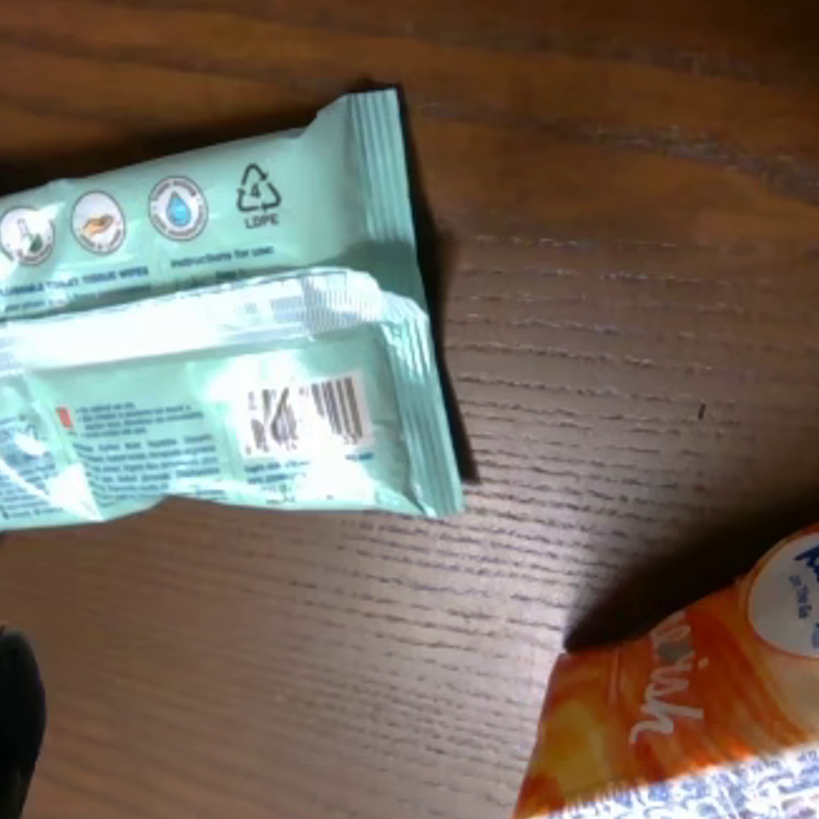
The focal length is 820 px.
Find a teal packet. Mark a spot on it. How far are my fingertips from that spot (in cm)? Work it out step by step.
Where the fingertips would meet: at (428, 705), depth ≈ 9.5 cm
Teal packet: at (244, 393), depth ≈ 16.9 cm
Forward = object depth - fingertip depth = 16.9 - 9.5 = 7.4 cm
Right of the fingertips ≈ -3.8 cm
Down from the fingertips ≈ -3.7 cm
Total distance = √(forward² + right² + down²) = √(7.4² + (-3.8)² + (-3.7)²) = 9.1 cm
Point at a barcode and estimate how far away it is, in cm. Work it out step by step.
Position in the image: (312, 413)
Edges: (244, 420), (367, 409)
Size in pixels = √((367 - 244)² + (420 - 409)²) = 123 px
True size ≈ 2.6 cm
Distance from the camera = focal length × true size / size in pixels = 820 × 2.6 / 123 = 17.3 cm
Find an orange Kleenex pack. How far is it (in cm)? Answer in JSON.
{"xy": [692, 764], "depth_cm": 12.4}
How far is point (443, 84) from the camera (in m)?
0.157
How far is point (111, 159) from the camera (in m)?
0.185
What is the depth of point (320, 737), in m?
0.213
